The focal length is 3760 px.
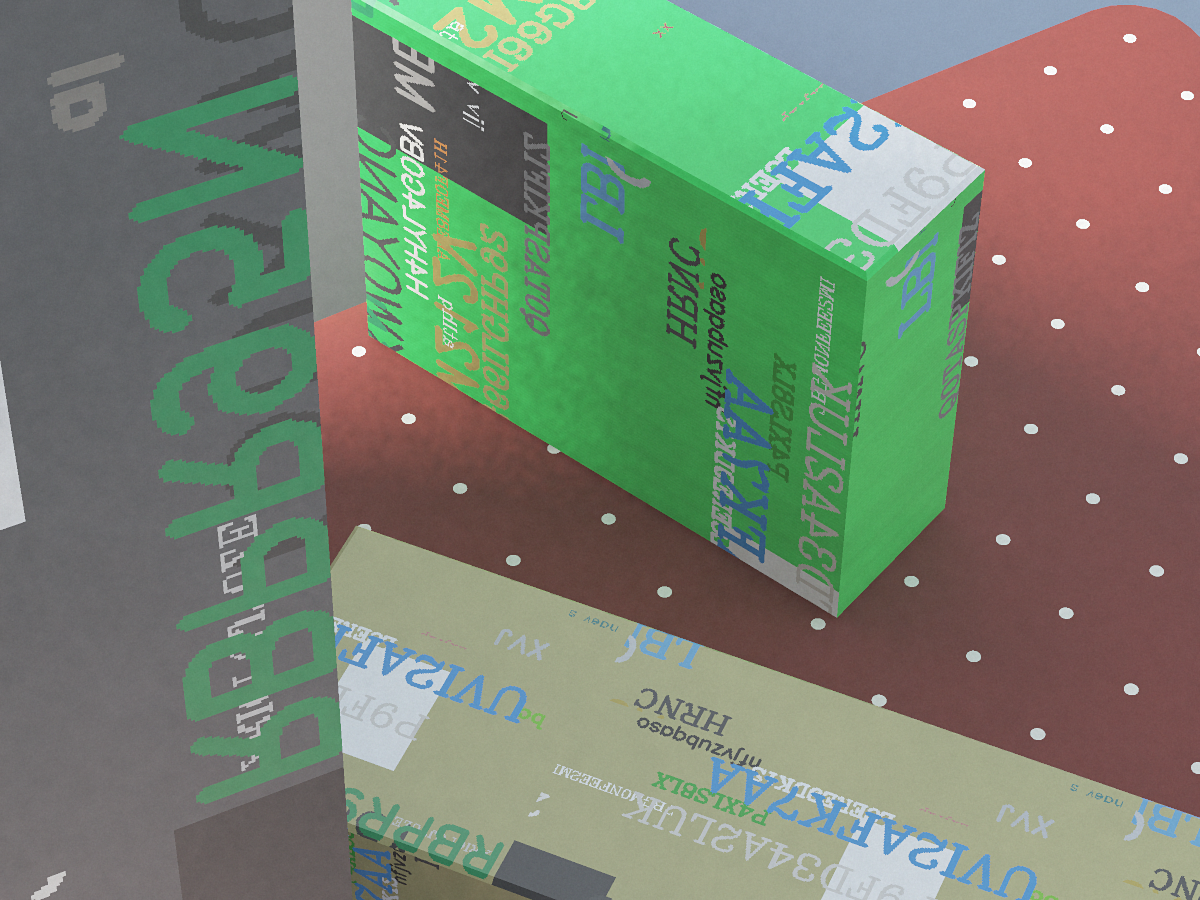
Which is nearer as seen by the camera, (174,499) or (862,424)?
(174,499)

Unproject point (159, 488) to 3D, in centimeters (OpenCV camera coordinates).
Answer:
(-3.8, 0.3, 32.8)

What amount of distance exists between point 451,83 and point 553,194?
0.87 inches

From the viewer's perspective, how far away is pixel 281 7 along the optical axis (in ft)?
0.968

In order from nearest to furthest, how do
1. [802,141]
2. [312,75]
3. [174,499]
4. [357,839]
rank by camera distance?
[174,499]
[357,839]
[802,141]
[312,75]

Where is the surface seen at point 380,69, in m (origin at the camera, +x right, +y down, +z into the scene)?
(-0.033, -0.057, 0.561)

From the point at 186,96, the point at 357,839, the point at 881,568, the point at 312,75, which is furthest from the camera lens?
the point at 312,75

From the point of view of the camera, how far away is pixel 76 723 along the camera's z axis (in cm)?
34.5

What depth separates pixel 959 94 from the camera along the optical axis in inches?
25.58

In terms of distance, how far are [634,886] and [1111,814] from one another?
0.213ft

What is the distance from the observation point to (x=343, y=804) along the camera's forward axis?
0.373 meters

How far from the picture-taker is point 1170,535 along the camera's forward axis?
22.96 inches

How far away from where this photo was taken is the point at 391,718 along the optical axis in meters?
0.512

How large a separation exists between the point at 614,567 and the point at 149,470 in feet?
0.839

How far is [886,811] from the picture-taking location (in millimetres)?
503

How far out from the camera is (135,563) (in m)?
0.334

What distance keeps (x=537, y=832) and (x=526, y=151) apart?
0.107 m

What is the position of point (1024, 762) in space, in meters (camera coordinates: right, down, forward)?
(0.057, 0.042, 0.509)

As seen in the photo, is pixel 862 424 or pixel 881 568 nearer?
pixel 862 424

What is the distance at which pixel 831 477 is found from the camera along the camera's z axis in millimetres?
549

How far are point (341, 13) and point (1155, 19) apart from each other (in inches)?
5.65

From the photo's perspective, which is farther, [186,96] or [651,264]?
[651,264]

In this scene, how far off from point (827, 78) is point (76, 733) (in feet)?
2.502
